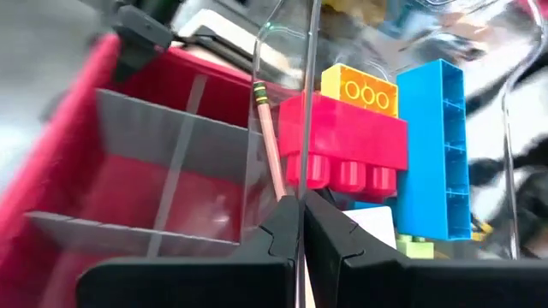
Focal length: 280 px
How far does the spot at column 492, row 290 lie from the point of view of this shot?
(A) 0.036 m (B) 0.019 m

A

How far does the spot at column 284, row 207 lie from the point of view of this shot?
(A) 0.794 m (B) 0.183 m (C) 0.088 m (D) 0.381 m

C

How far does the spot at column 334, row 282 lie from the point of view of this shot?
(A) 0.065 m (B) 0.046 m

A

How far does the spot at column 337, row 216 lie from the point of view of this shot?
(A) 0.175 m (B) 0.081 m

B

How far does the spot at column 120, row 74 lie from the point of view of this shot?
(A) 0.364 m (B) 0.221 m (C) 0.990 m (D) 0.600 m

A

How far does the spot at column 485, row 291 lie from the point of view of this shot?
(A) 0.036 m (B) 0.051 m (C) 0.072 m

A

